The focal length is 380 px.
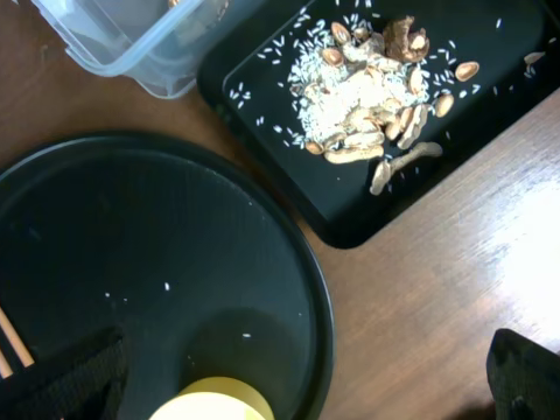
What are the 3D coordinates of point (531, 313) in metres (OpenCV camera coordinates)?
(0.225, 0.092, 0.321)

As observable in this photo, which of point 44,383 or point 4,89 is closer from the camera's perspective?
point 44,383

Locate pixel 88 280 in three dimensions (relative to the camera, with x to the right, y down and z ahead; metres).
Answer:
(-0.176, 0.065, 0.361)

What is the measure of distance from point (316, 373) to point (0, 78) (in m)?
0.386

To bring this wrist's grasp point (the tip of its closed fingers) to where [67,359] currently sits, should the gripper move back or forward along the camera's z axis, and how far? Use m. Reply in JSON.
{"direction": "back", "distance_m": 0.018}

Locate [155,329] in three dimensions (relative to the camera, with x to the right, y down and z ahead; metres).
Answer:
(-0.114, 0.111, 0.359)

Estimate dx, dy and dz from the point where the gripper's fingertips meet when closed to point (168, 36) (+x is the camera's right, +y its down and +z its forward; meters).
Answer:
(-0.073, -0.140, 0.139)

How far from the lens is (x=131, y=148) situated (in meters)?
0.338

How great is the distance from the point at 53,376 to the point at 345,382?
1.059 ft

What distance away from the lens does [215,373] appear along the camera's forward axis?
358 millimetres

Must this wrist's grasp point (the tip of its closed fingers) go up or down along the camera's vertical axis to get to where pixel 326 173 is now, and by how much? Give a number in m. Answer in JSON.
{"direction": "up", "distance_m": 0.066}

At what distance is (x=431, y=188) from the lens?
0.285 m

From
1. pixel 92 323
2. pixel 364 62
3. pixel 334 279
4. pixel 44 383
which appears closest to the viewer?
pixel 44 383

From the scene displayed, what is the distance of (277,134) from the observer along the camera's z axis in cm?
32.4

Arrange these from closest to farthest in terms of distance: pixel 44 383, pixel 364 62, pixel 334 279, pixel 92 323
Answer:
1. pixel 44 383
2. pixel 364 62
3. pixel 334 279
4. pixel 92 323

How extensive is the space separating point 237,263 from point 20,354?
9.03 inches

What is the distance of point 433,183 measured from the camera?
289mm

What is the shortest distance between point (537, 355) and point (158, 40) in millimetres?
236

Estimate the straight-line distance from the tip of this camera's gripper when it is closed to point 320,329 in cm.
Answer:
25.2

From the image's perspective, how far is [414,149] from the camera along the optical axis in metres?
0.309

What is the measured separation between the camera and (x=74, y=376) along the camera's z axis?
0.077 metres

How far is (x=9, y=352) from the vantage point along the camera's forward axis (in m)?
0.377

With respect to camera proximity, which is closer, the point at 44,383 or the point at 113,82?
the point at 44,383

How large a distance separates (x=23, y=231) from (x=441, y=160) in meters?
0.379

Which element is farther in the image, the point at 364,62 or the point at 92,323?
the point at 92,323

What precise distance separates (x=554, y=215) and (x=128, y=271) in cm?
38.0

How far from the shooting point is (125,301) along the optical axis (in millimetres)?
359
